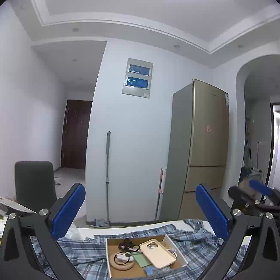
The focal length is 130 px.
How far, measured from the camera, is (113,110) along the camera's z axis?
1420 millimetres

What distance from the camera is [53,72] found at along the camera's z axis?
7.205 feet

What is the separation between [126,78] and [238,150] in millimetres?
1654

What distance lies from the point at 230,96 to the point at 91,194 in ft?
7.125

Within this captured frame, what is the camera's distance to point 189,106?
1.166m

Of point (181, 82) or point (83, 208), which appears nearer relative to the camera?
point (181, 82)

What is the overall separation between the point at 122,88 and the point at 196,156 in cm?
108.0

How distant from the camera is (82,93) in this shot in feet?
12.227

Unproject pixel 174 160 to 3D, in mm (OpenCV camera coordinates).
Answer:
(376, 222, 1395)

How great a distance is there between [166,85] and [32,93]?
87.53 inches

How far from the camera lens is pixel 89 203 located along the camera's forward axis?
53.28 inches

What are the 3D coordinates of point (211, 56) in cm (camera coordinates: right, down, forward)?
(104.4, -124.1, 144.4)

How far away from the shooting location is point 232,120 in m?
1.408

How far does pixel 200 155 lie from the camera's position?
1.116m

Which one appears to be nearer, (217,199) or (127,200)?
(217,199)

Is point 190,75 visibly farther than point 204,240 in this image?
Yes

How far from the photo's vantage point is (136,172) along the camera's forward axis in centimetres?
148.2
